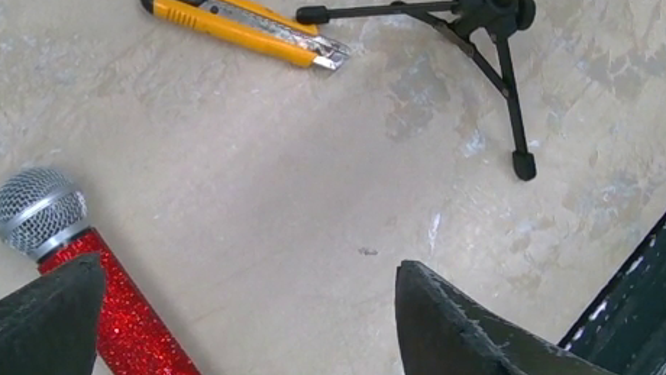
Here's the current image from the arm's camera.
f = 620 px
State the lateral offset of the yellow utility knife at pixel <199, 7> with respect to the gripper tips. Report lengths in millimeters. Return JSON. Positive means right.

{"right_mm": -46}

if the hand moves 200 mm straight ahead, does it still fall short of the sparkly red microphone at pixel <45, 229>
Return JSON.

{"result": false}

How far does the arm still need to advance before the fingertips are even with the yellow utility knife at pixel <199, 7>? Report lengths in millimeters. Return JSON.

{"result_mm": 266}

